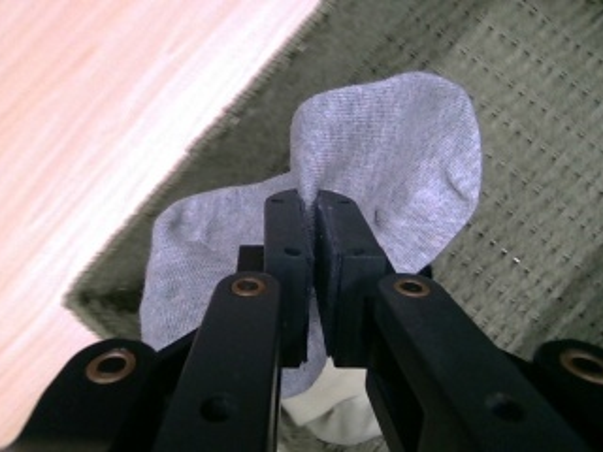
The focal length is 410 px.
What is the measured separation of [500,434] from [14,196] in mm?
377

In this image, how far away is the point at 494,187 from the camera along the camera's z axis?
299 millimetres

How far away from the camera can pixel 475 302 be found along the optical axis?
290 mm

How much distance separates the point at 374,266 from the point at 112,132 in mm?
302

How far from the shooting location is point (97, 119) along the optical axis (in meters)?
0.324

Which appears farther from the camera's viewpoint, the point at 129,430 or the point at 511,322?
the point at 511,322

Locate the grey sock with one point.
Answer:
(407, 168)

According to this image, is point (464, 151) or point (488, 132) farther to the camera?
point (488, 132)

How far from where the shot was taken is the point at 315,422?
0.275m

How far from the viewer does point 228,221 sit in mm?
155

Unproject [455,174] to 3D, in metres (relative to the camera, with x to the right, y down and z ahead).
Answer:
(0.049, -0.017, 0.133)

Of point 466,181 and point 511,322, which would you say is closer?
point 466,181

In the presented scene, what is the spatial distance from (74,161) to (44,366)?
0.163 meters

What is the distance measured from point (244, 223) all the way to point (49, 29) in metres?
0.312

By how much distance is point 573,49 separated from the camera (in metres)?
0.309

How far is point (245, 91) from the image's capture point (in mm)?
197

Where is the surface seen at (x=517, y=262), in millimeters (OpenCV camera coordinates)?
(150, 26, 292)

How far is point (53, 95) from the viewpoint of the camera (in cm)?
32.8
